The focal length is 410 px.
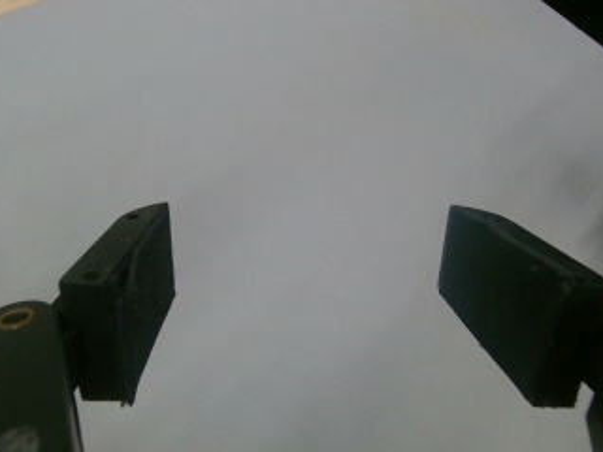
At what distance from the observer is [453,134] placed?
0.317 metres

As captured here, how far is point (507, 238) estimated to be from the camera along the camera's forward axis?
8.5cm

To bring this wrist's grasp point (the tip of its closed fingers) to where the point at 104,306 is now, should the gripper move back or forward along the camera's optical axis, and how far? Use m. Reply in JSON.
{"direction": "back", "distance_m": 0.046}

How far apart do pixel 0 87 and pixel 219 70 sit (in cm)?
13.4

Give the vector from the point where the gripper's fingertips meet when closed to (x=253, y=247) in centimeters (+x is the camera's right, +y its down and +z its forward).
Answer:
(-2.7, 1.0, 11.8)

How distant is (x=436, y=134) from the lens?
12.29 inches

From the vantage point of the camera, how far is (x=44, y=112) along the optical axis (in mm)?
227

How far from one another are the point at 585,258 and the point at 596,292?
275mm

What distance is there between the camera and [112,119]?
23.8 cm

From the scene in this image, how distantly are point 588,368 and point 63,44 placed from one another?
304mm

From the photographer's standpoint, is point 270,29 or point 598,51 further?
point 598,51

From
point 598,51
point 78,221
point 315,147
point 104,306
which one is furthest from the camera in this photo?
point 598,51

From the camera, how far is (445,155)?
0.306m

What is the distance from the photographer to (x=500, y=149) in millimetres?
325

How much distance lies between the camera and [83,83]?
9.55 inches

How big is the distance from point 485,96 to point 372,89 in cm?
10.2

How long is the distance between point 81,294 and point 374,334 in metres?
0.188

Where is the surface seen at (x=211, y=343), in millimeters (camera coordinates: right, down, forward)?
(-45, 59, 202)

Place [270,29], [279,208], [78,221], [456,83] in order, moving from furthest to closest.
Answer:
[456,83] > [270,29] > [279,208] > [78,221]

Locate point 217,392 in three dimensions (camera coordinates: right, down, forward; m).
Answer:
(-0.040, 0.080, 0.193)

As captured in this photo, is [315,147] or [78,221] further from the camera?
[315,147]

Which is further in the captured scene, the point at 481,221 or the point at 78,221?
the point at 78,221

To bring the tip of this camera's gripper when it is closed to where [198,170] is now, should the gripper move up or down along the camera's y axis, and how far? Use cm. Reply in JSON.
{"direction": "up", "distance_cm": 3.5}

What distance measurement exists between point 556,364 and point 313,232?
0.575ft

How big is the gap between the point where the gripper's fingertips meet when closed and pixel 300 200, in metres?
0.141

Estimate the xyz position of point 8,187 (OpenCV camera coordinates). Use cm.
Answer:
(-15.6, -2.1, 20.3)

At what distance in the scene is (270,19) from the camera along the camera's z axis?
0.313 m
